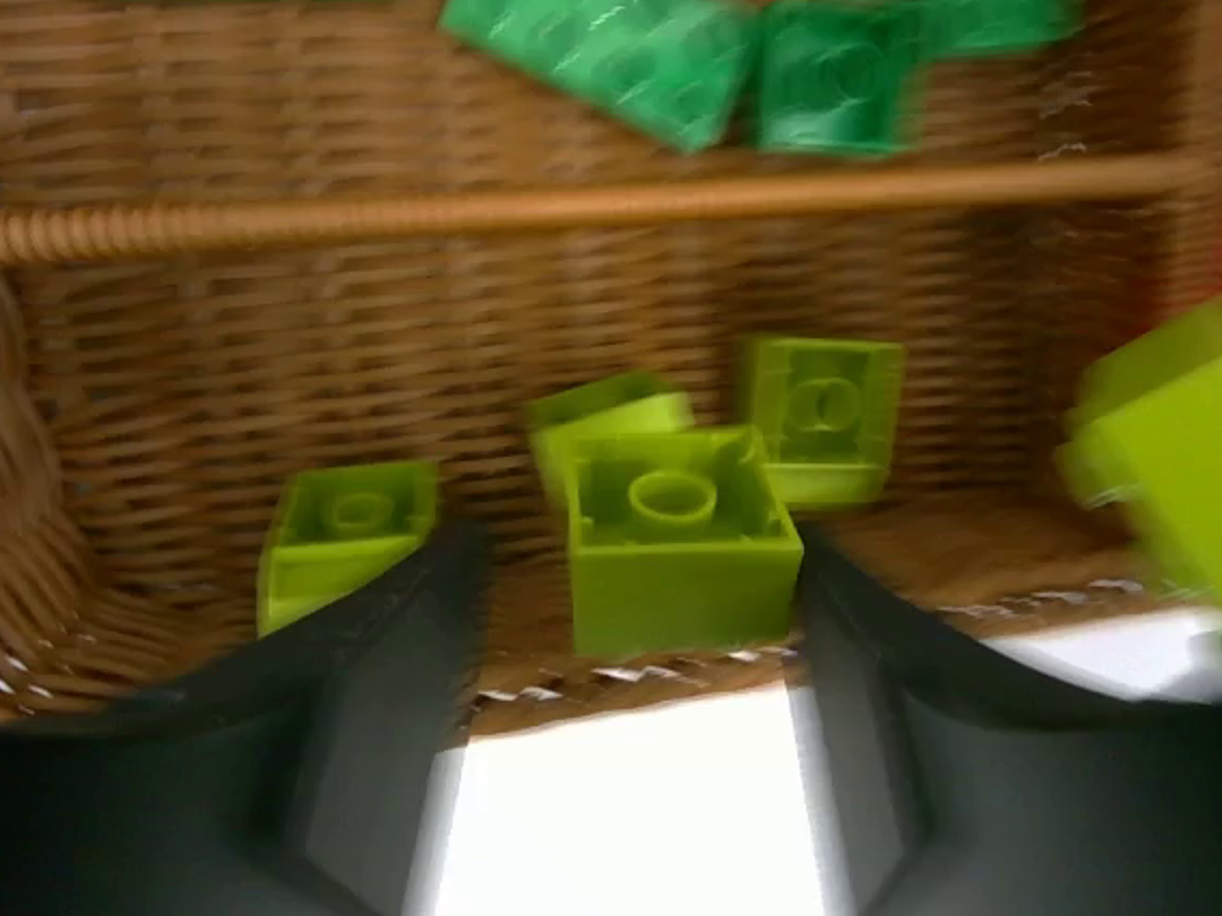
Prompt: With pixel rows counted downward from the top edge, which has the larger row number, the cane divider at pixel column 617, row 207 or the one-stud lime brick at pixel column 671, row 531?
Response: The one-stud lime brick

Prompt: With y measured upward from the image's bottom edge, is the y of the cane divider at pixel column 617, row 207 greater than the y of the one-stud lime brick at pixel column 671, row 531?
Response: Yes

